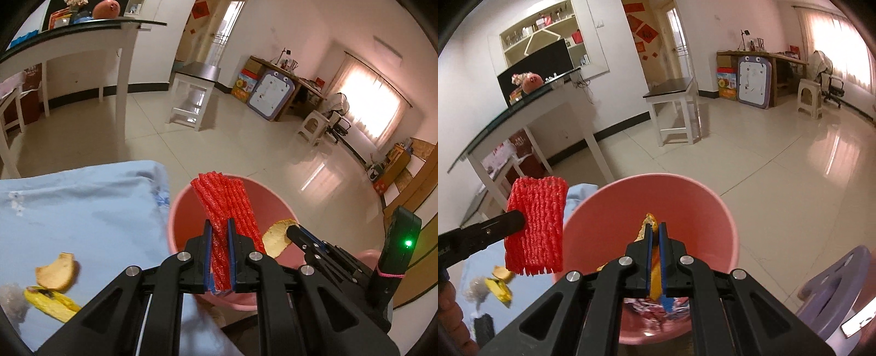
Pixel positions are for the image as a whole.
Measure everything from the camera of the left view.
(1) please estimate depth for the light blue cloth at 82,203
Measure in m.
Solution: It's 0.185 metres away.
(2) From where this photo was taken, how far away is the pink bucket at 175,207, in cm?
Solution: Around 21.0 centimetres.
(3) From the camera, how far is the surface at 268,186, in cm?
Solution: It's roughly 116.3 centimetres from the lens.
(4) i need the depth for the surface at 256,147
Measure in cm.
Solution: I'd estimate 148.2 centimetres.
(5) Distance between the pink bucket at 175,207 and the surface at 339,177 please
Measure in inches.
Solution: It comes to 95.0 inches.
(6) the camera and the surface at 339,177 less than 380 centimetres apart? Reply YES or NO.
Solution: YES.
